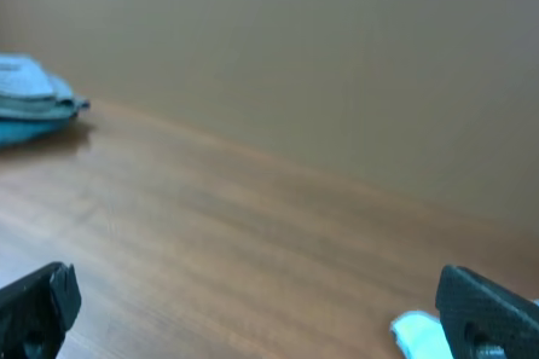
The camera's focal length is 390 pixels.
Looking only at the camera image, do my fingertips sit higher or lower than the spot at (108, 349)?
higher
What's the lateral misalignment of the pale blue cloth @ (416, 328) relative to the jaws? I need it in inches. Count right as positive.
5.5
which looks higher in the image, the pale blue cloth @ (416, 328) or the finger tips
the finger tips
